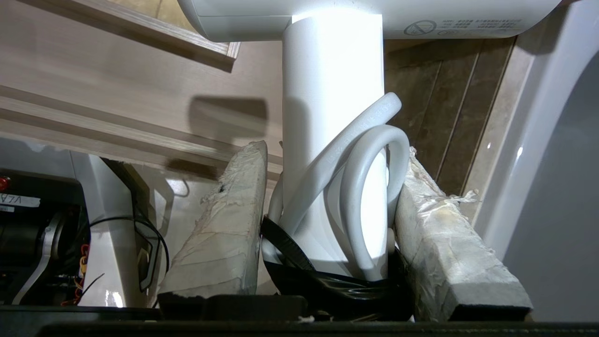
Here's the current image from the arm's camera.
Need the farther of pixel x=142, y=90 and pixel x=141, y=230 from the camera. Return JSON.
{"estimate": "pixel x=141, y=230"}
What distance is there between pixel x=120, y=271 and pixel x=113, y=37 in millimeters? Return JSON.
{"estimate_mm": 478}
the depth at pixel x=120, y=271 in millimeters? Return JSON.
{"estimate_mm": 654}
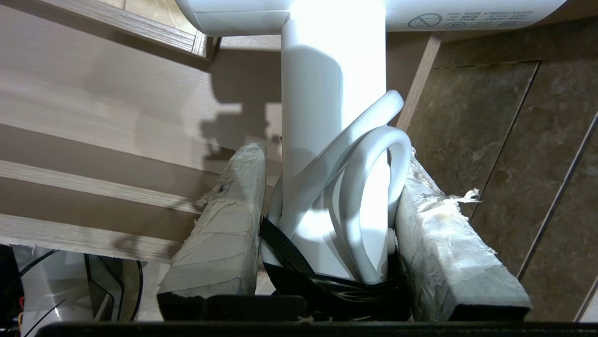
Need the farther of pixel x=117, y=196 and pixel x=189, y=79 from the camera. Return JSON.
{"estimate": "pixel x=189, y=79"}
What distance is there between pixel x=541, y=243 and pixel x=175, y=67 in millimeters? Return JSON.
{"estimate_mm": 480}
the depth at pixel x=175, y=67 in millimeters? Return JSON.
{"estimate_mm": 409}
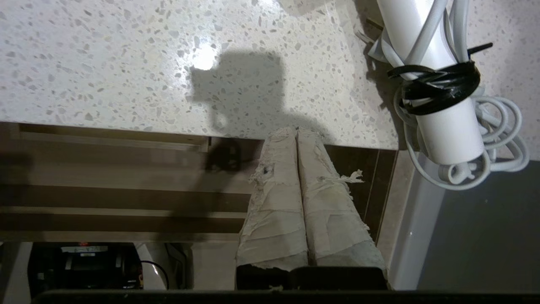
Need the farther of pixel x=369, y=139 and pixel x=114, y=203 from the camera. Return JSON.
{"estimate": "pixel x=114, y=203"}
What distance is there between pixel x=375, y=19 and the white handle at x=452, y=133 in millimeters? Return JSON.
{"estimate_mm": 111}
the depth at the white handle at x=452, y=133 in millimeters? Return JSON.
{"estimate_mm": 194}
